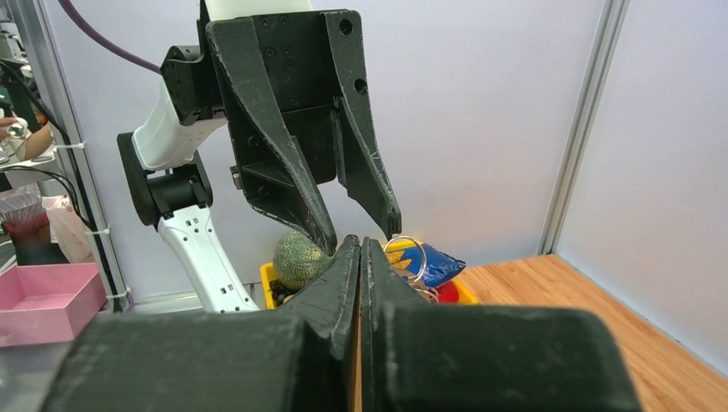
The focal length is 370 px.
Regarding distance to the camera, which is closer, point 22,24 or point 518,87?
point 22,24

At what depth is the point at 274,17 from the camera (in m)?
0.18

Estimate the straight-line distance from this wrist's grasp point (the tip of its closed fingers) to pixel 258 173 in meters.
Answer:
0.08

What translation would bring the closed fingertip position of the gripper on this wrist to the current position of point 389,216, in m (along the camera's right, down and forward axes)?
(0.020, -0.012, 0.026)

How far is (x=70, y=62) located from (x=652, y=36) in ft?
3.31

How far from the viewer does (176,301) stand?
74.1cm

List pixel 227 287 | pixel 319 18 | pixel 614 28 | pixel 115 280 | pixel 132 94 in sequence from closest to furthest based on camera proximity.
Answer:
pixel 319 18
pixel 227 287
pixel 132 94
pixel 115 280
pixel 614 28

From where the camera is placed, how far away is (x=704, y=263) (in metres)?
0.65

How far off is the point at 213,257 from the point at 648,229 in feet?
2.67

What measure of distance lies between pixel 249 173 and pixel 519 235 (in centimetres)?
89.9

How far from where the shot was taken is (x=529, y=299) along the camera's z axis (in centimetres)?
78.4

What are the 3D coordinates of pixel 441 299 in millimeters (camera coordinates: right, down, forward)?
(151, 178, 682)

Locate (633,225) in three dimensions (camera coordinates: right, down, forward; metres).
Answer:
(0.569, 0.045, 0.761)

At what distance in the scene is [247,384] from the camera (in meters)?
0.03

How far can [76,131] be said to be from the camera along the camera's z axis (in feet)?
1.89

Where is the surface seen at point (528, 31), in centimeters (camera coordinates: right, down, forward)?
(33.8, -34.8, 73.6)

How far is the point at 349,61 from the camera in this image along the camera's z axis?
0.19m

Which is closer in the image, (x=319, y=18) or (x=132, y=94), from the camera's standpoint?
(x=319, y=18)

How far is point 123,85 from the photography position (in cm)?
57.8

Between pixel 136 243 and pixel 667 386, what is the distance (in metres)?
0.95

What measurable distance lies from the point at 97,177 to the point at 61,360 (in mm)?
310

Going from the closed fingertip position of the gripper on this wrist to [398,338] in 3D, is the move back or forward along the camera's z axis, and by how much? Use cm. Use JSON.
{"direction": "back", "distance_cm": 11.6}

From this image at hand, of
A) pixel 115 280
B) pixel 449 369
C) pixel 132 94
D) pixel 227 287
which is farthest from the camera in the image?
pixel 115 280

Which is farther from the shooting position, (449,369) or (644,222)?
(644,222)

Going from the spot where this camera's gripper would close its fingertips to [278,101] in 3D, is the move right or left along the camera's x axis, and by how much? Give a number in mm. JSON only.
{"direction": "left", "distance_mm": 38}

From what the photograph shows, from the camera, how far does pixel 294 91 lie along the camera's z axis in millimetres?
199

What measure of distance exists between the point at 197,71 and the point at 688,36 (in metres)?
0.81
